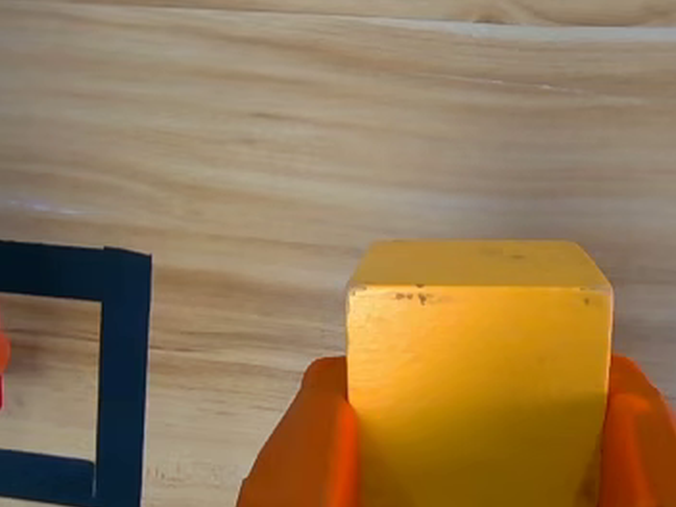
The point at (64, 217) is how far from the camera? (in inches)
Approx. 11.8 in
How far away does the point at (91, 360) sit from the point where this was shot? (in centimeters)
Approx. 29.7 cm
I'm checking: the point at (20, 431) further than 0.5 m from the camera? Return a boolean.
False
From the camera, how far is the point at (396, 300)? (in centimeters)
Approx. 12.1 cm
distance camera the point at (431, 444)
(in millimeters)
Approx. 124 mm
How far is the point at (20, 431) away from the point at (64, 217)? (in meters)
Approx. 0.086 m
